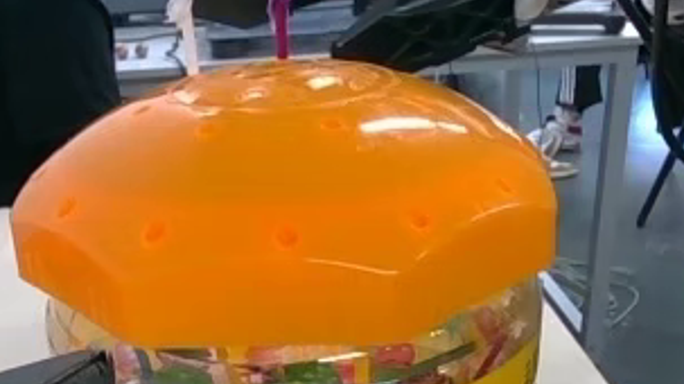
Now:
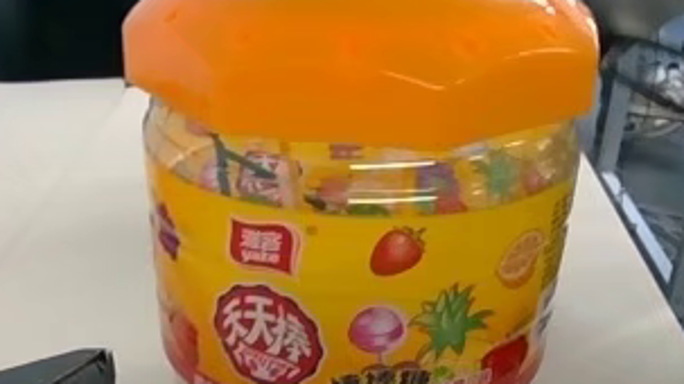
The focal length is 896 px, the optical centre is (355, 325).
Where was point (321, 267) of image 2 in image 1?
out of view
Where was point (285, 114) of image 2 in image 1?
[214, 314]
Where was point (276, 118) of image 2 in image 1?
[204, 320]
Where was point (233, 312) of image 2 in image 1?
out of view
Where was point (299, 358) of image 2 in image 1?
out of view
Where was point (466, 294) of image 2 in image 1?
out of view
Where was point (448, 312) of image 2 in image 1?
out of view
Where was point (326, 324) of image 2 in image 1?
out of view
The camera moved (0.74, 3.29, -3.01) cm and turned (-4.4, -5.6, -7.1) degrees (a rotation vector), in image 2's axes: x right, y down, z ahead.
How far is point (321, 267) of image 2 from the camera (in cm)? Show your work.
Same point in image 1: out of view, so can't triangulate
Depth by eye ≈ 22.8 cm
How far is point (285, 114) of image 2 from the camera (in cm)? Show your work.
Same point in image 1: (214, 314)
Lens distortion: small
With the camera's turn undone = (214, 314) rotated by (4.4, 5.6, 7.1) degrees = (309, 234)
Parallax in y = 234 - 114 = 120 px
Pixels from centre = 234 - 325 = -91 px
Depth = (focal length · move down - pixels from centre · move ahead) / parallax = (896 · 3.29 - (-91) · (-3.01)) / 120 = (2947.84 - 273.91) / 120 = 2673.93 / 120 = 22.3 cm
